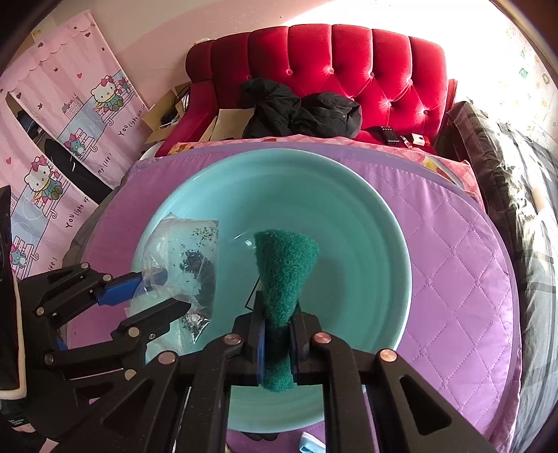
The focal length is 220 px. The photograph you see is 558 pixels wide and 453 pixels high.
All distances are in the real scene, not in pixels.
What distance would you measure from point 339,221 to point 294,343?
0.164 m

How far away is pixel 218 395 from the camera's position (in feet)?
0.165

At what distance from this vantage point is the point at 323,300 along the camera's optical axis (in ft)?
0.769

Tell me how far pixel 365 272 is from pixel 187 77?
4.610ft

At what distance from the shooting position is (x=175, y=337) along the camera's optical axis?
0.467ft

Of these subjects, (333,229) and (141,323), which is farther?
(333,229)

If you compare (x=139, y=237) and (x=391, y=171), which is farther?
(x=139, y=237)

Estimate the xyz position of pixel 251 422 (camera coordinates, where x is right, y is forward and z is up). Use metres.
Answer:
(-0.018, 0.118, -0.137)

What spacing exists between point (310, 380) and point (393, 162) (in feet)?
1.117

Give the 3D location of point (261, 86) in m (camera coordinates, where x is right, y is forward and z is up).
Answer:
(-0.059, 0.718, 0.644)

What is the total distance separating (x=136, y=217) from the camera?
353 millimetres

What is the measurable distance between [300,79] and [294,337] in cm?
98.2

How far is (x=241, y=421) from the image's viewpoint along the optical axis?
0.119 m

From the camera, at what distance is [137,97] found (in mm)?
1001

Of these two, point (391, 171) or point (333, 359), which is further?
point (391, 171)

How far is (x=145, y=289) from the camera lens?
134 millimetres

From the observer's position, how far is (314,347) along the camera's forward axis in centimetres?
7.6

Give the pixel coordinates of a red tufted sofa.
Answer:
(348, 55)
